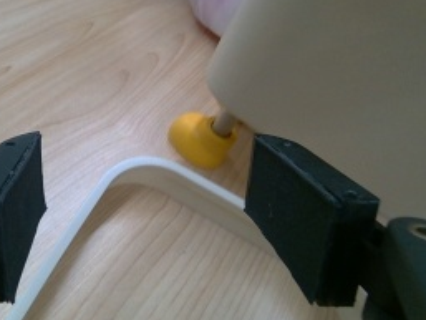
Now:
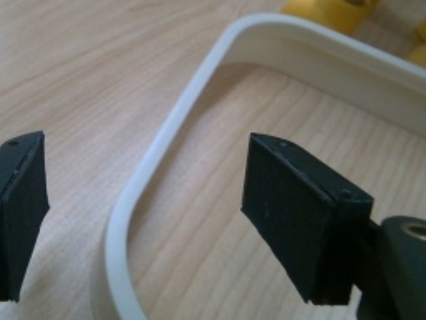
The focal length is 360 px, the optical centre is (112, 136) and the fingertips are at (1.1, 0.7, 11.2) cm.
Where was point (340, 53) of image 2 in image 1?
[200, 191]
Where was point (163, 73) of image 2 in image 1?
[56, 199]
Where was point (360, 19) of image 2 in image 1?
[226, 150]
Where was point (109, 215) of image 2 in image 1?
out of view
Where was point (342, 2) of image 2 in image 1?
[212, 134]
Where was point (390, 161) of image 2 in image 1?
[237, 279]
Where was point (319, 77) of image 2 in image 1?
[189, 200]
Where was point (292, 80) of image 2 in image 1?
[170, 200]
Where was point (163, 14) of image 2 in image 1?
[66, 131]
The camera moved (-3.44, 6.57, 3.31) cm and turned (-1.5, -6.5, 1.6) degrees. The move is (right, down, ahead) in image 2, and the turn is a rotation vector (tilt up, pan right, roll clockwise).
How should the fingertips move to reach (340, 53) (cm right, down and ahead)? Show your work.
Same point in image 1: (200, 191)
Lens distortion: small
With the camera's turn undone = (200, 191) rotated by (1.5, 6.5, -1.6) degrees = (246, 180)
Shift in y = 180 − 53 = 127 px
Pixels from centre = 180 − 136 = 44 px
Depth = (focal length × move down − pixels from centre × move ahead) / shift = (360 × 6.57 − 44 × 3.31) / 127 = (2365.2 − 145.64) / 127 = 2219.56 / 127 = 17.5 cm
Right of the camera = (x − centre x) × depth / focal length = (340 − 112) × 17.5 / 360 = 11.1 cm
Down from the camera = (y − centre y) × depth / focal length = (53 − 136) × 17.5 / 360 = -4.0 cm
Offset = (right, down, depth) − fingertips = (11.1, -4.0, 17.5) − (1.1, 0.7, 11.2) = (10.0, -4.7, 6.3) cm
Is that point where the fingertips would close? no
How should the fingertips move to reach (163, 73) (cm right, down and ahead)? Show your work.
Same point in image 1: (56, 199)
Lens distortion: small
With the camera's turn undone = (56, 199) rotated by (1.5, 6.5, -1.6) degrees = (99, 190)
Shift in y = 190 − 73 = 117 px
Pixels from centre = 190 − 136 = 54 px
Depth = (focal length × move down − pixels from centre × move ahead) / shift = (360 × 6.57 − 54 × 3.31) / 117 = (2365.2 − 178.74) / 117 = 2186.46 / 117 = 18.7 cm
Right of the camera = (x − centre x) × depth / focal length = (163 − 112) × 18.7 / 360 = 2.6 cm
Down from the camera = (y − centre y) × depth / focal length = (73 − 136) × 18.7 / 360 = -3.3 cm
Offset = (right, down, depth) − fingertips = (2.6, -3.3, 18.7) − (1.1, 0.7, 11.2) = (1.5, -4.0, 7.5) cm
Is that point where the fingertips would close? no
